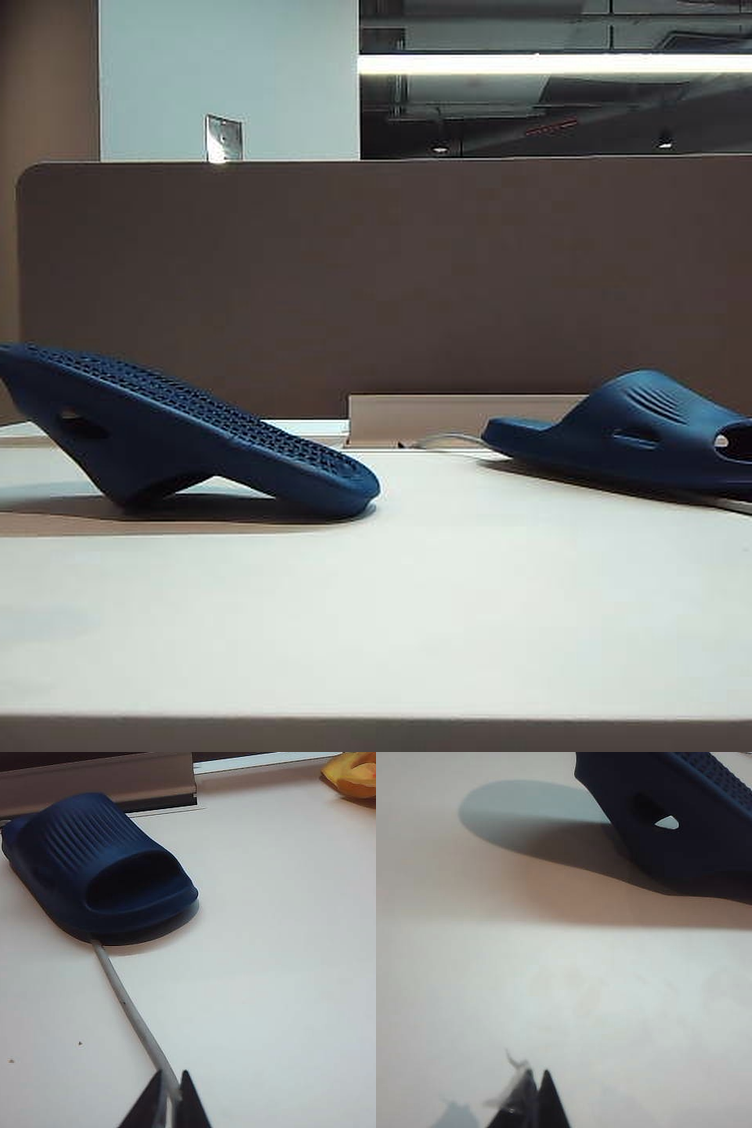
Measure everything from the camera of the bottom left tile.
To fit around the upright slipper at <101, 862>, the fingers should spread 0.154 metres.
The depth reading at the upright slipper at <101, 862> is 0.308 metres.
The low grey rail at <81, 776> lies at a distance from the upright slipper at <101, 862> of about 0.350 metres.
